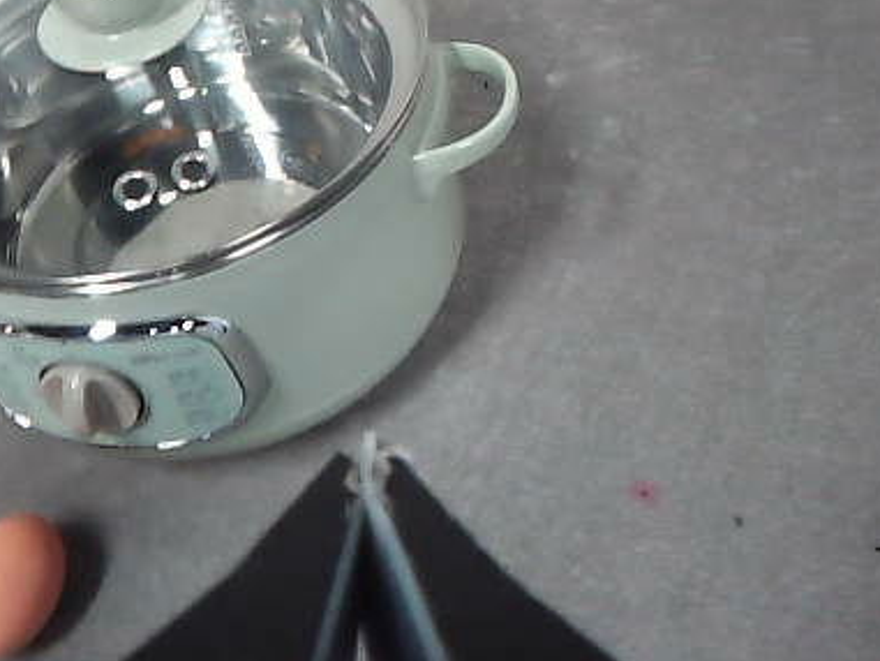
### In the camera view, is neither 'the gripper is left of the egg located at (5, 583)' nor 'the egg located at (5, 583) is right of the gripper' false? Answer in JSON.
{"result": "no"}

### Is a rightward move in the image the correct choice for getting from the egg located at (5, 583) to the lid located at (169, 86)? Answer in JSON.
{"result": "yes"}

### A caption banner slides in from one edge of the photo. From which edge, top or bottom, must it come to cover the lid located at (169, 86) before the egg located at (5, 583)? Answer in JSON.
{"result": "top"}

